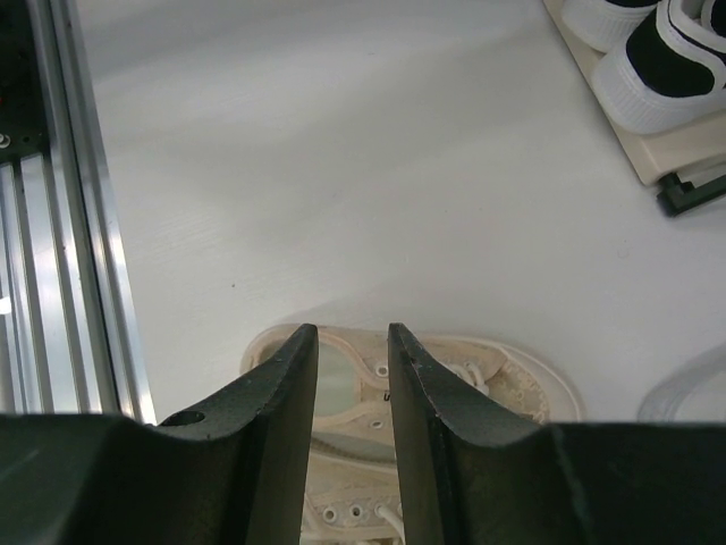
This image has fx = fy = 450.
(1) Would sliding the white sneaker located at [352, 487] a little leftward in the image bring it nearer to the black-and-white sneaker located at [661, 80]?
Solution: No
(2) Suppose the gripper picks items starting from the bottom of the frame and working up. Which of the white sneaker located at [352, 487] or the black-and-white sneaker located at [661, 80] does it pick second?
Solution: The black-and-white sneaker
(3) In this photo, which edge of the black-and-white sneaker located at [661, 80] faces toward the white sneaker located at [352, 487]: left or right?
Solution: Left
